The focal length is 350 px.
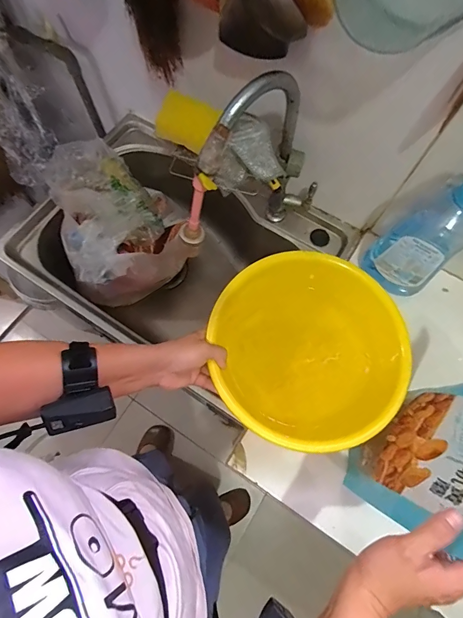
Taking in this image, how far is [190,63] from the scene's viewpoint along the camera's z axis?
0.561m

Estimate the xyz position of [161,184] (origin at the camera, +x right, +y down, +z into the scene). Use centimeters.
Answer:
(-18.5, -32.6, 90.9)

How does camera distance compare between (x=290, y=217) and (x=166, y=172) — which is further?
(x=166, y=172)

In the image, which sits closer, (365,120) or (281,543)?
(365,120)

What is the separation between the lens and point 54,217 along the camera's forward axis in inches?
27.28

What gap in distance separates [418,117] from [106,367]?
497 mm

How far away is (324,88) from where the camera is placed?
18.44 inches

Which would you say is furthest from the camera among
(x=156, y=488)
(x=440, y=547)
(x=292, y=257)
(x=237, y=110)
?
(x=292, y=257)

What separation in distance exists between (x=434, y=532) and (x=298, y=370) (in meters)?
0.292

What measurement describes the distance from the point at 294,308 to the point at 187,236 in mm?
205

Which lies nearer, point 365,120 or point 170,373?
point 170,373

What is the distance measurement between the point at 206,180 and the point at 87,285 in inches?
15.91

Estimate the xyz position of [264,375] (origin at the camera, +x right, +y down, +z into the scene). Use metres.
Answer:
(0.054, 0.108, 0.561)

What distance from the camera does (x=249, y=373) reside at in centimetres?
55.7

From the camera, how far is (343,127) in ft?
1.697

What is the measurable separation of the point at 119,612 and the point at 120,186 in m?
0.639

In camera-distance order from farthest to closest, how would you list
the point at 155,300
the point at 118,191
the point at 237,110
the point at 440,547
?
the point at 155,300
the point at 118,191
the point at 237,110
the point at 440,547

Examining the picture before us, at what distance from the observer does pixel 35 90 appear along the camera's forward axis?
705 millimetres

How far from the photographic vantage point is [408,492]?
0.390 metres

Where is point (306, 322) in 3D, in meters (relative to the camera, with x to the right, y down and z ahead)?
(0.121, 0.022, 0.561)

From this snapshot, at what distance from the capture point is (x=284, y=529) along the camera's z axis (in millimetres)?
1166

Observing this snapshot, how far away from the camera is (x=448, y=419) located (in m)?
0.417

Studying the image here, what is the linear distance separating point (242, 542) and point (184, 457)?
33.8 cm
